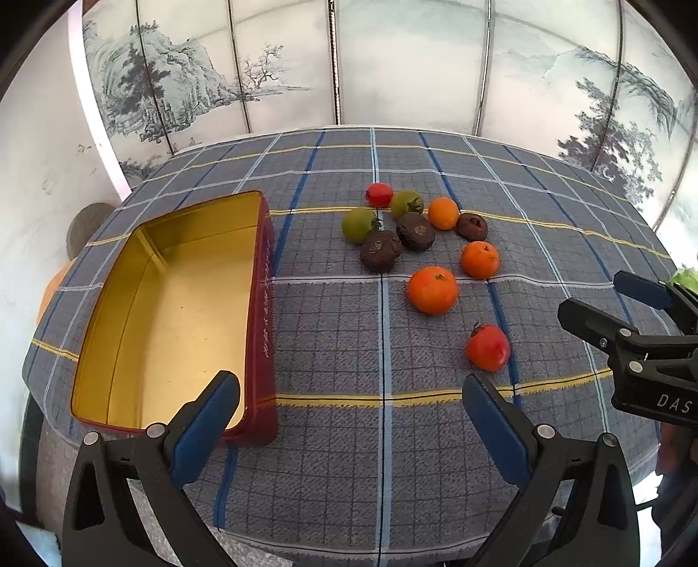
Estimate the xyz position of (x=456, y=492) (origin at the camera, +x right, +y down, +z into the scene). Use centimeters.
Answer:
(6.8, 12.6, 12.6)

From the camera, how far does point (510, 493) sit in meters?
0.118

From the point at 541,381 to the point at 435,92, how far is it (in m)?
0.900

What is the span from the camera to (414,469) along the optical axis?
14.0 cm

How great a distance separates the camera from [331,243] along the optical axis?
0.881ft

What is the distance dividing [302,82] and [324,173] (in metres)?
0.691

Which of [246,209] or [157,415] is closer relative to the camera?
[157,415]

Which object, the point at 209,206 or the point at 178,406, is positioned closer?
the point at 178,406

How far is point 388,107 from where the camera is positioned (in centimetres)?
73.4

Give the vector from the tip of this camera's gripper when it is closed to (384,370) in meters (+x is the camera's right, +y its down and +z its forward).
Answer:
(0.025, 0.019, 0.054)

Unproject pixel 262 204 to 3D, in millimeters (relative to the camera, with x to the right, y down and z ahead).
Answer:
(-84, -87, 238)

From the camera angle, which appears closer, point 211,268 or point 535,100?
point 211,268

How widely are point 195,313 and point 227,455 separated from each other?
0.436 feet

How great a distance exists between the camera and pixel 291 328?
20.9cm

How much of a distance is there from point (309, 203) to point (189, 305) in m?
0.187

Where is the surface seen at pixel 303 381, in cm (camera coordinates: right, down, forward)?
(-3.3, 6.2, 18.2)

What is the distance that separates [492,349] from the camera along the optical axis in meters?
0.166

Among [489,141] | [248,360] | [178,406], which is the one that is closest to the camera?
[248,360]

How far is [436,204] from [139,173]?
1740 millimetres

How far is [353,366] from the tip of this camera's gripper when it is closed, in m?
0.061

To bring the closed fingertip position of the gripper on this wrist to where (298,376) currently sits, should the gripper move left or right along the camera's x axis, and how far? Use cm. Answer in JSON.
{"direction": "left", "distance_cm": 3.7}

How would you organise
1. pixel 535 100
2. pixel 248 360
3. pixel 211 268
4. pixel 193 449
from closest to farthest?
pixel 193 449
pixel 248 360
pixel 211 268
pixel 535 100

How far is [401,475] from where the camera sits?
138 mm

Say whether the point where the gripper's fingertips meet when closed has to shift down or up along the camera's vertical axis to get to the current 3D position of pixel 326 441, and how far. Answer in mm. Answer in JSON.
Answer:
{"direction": "down", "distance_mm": 59}

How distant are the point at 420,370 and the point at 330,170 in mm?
320

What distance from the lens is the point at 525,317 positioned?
20.1 centimetres

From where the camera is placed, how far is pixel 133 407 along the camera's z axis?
160 mm
